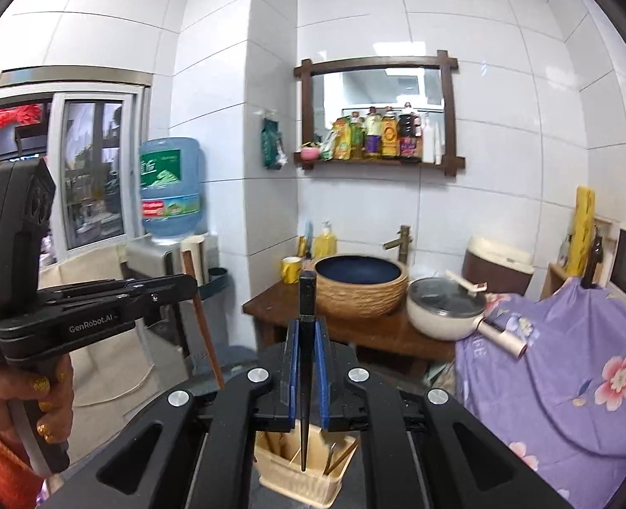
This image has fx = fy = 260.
The estimated depth of the spot at (242, 116) from the camera is 85 cm.
The spot at (293, 469) is at a depth of 24 cm.
In this image, the depth of the spot at (481, 178) is roughly 90 cm.
The camera depth at the spot at (332, 92) is 108 cm.
The distance from the spot at (91, 183) to the spot at (293, 469) is 126 cm.
